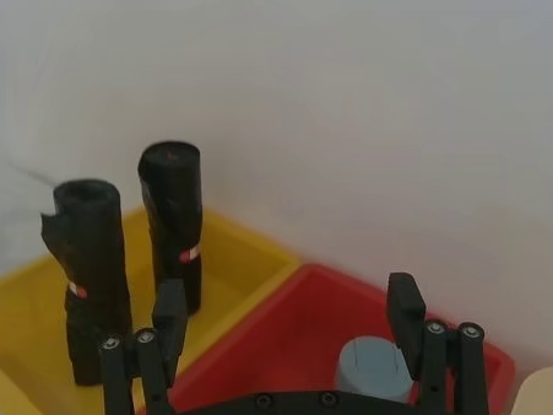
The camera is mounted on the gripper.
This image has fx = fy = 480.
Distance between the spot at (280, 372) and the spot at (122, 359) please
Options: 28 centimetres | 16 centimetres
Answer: 28 centimetres
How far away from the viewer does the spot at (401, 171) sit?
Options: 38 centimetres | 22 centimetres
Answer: 38 centimetres
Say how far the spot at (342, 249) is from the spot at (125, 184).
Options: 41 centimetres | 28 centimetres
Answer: 28 centimetres
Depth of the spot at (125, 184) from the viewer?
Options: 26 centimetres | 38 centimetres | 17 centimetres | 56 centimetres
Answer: 56 centimetres
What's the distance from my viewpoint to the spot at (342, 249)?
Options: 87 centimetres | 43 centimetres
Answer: 43 centimetres
